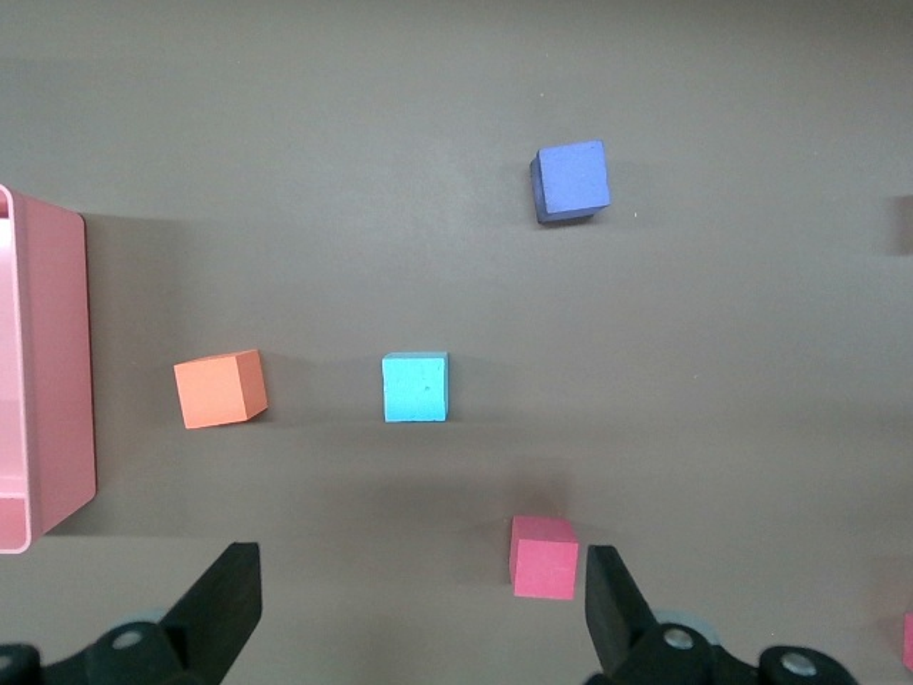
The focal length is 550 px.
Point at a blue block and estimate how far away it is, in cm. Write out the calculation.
Position in the image: (568, 174)
Edge pixels: (565, 145), (575, 217)
Size in pixels = √((575 - 565)² + (217 - 145)²) = 73 px
Physical size ≈ 6.5 cm
Distance = focal length × physical size / size in pixels = 550 × 6.5 / 73 = 49.0 cm
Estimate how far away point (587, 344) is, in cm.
57.4
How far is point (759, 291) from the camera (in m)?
0.567
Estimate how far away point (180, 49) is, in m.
0.541
